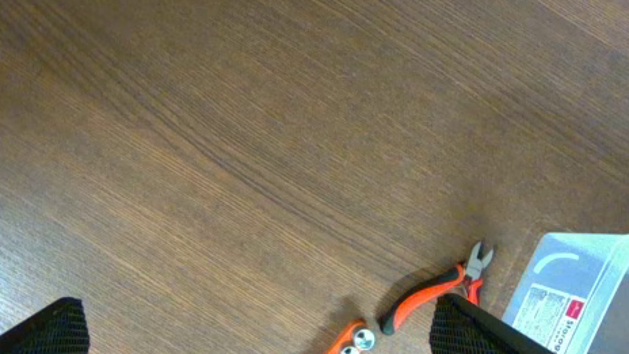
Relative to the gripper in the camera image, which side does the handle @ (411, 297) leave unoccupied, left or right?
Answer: Left.
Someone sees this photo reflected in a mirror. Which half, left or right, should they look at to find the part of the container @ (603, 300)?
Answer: Left.
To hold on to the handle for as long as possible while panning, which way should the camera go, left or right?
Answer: Right.
